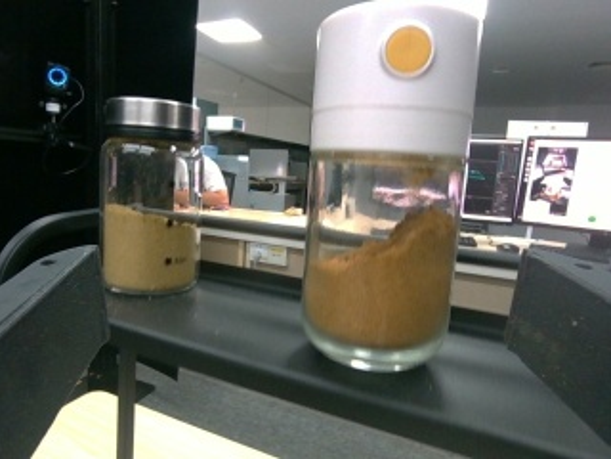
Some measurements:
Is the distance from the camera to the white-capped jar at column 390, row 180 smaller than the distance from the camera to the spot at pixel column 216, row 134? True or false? True
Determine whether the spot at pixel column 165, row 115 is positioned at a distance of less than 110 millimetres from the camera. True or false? False
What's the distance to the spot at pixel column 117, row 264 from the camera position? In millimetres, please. I'd say 207 millimetres.
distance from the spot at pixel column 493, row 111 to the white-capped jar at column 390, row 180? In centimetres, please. 548.2 centimetres
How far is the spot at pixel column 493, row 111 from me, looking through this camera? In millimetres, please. Around 5011 millimetres.
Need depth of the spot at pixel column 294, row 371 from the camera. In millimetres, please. The camera is 148 millimetres from the spot at pixel column 294, row 371.
